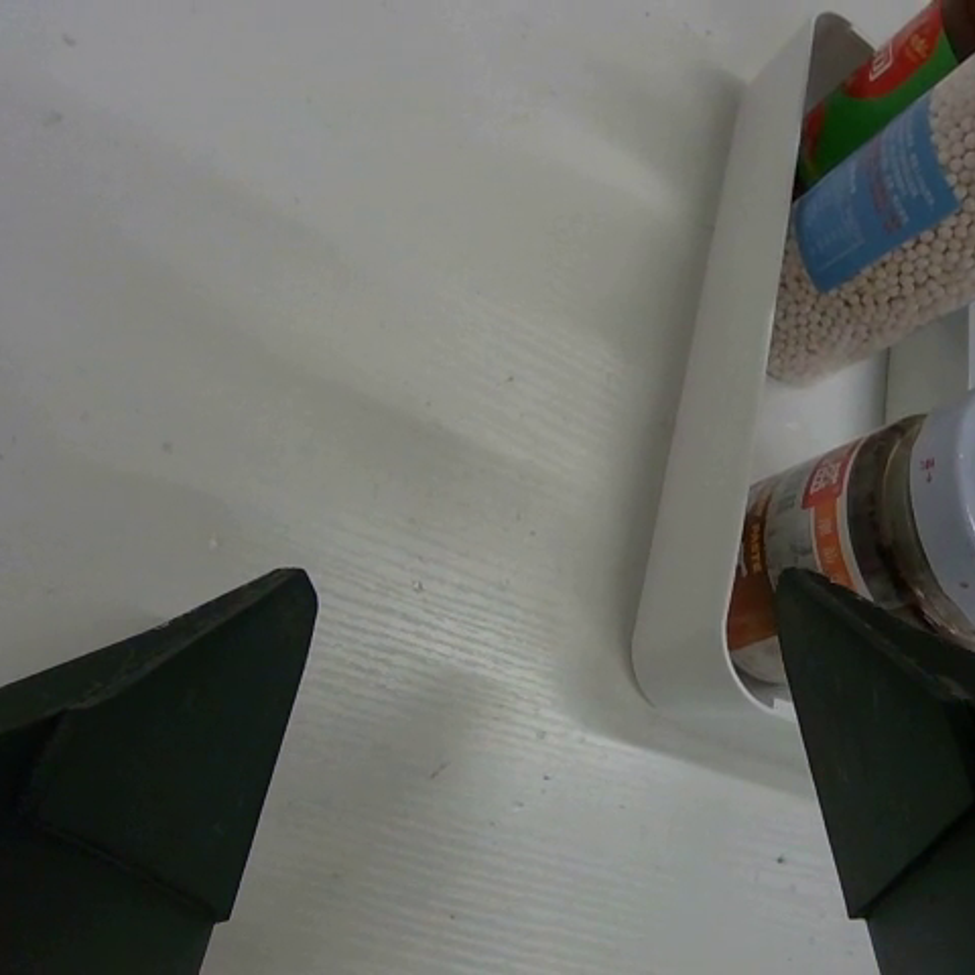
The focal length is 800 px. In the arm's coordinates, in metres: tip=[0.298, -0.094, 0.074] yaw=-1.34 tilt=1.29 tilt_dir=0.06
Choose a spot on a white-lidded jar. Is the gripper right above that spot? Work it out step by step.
White-lidded jar: at (967, 516)
Where the gripper would land: (424, 641)
Offset right in the picture ≈ 0.081 m
Offset up in the picture ≈ 0.016 m
Picture right, in the arm's axes = (cos(yaw), sin(yaw)) = (cos(-1.34), sin(-1.34)) = (0.229, -0.973)
Picture up, in the arm's axes = (-sin(yaw), cos(yaw)) = (0.973, 0.229)
Move = offset right × picture right + offset up × picture up = 0.081 × (0.229, -0.973) + 0.016 × (0.973, 0.229) = (0.034, -0.075) m
Goal = tip + move = (0.298, -0.094) + (0.034, -0.075) = (0.332, -0.169) m
Length of the move = √(0.034² + (-0.075)²) = 0.082 m
Lined up (within 0.02 m)? 0.082 ≥ 0.02, so no
